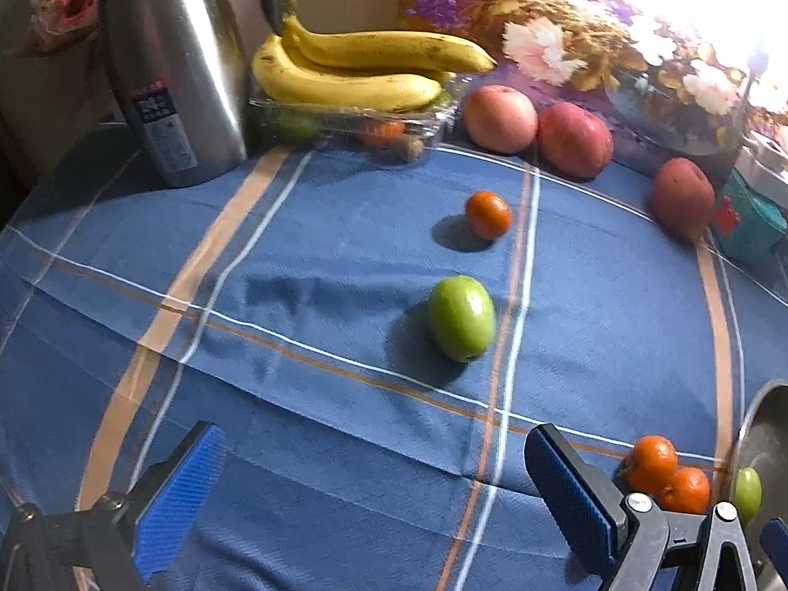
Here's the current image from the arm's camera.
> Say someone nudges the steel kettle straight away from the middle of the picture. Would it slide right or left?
left
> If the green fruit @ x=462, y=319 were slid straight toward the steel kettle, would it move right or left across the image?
left
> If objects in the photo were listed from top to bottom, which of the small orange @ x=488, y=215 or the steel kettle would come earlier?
the steel kettle
